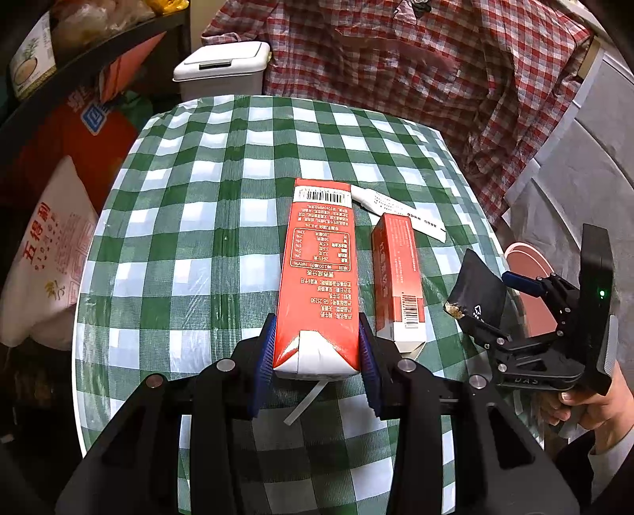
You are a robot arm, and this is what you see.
> Which is closest to the camera between the black foil pouch at pixel (478, 293) and the white lidded bin at pixel (222, 69)?
The black foil pouch.
> whats closer to the camera the green checked table at pixel (190, 221) or the smaller red box at pixel (396, 277)
The smaller red box.
> Could you figure out which of pixel (258, 264) and the red checked cloth at pixel (436, 71) is farther away?
The red checked cloth at pixel (436, 71).
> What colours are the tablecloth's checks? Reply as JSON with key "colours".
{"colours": ["green", "white"]}
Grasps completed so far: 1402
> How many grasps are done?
1402 grasps
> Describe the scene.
A round table with a checked cloth holds two red boxes with printed labels, a white packet and a black pouch. Black gripper jaws reach in from the bottom, and a hand on the right holds another black gripper device. Behind the table are a lidded bin and some red and white checked fabric.
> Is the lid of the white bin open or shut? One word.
Shut
